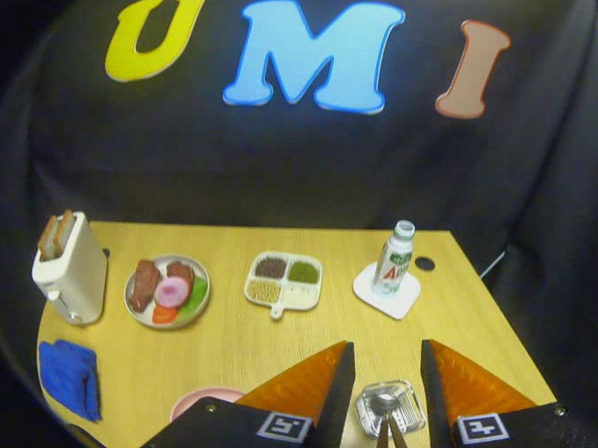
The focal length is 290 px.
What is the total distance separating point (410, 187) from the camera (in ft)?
2.408

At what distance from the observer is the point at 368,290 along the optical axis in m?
0.632

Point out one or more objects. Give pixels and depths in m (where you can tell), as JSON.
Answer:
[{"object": "table", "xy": [239, 337], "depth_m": 0.511}, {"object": "wire cutlery holder", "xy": [391, 406]}]

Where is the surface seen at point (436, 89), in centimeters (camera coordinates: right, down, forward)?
(28.9, -36.8, 54.8)

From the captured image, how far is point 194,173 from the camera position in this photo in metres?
0.693

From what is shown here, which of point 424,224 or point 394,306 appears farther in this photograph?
point 424,224

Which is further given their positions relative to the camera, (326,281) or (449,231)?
(449,231)

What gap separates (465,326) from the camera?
53.1 cm

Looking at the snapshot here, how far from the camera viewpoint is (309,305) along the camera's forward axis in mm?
584

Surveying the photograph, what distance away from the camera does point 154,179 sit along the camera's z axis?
0.693 metres

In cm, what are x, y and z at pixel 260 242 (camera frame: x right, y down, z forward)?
(-10.8, 5.6, 78.5)

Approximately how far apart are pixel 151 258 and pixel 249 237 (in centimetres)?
28.8

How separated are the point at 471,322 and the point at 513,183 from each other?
51.5 centimetres

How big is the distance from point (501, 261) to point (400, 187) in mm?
526

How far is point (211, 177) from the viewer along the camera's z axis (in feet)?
2.307

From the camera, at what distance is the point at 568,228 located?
554mm

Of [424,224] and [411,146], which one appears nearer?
[411,146]

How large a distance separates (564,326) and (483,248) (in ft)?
1.419
